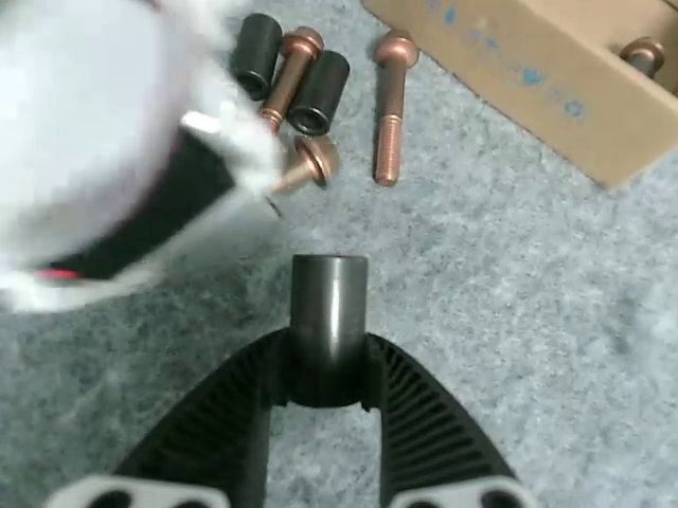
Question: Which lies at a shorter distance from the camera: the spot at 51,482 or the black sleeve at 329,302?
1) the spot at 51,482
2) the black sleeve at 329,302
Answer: 2)

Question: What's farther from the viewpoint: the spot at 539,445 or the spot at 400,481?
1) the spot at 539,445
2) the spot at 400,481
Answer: 1)

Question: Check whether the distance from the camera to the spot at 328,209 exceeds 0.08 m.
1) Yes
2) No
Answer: 1)

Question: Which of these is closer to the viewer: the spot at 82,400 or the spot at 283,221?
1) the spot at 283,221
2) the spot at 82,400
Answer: 2)

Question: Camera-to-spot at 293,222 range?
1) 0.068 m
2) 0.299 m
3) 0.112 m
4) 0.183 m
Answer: 4)

